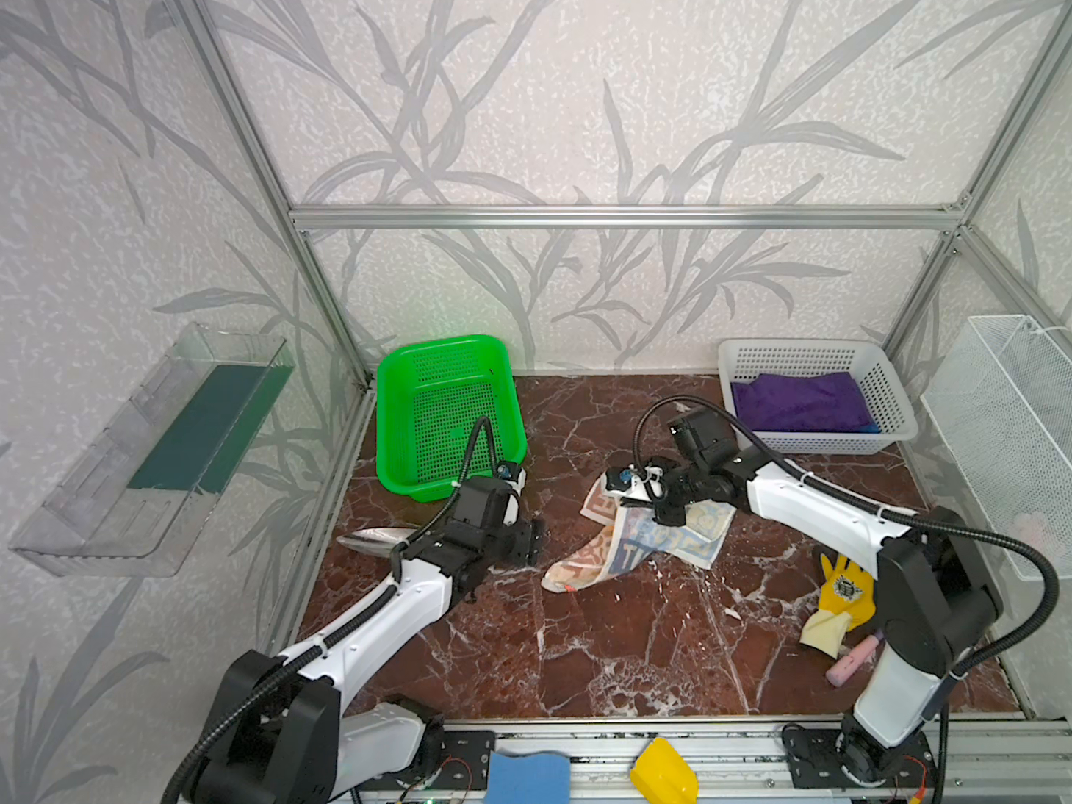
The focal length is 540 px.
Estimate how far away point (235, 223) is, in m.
0.857
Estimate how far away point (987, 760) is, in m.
0.768
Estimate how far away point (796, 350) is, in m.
1.169
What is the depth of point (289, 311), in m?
1.008
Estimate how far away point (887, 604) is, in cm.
50.0
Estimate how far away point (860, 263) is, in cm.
107.8
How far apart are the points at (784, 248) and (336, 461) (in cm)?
101.1
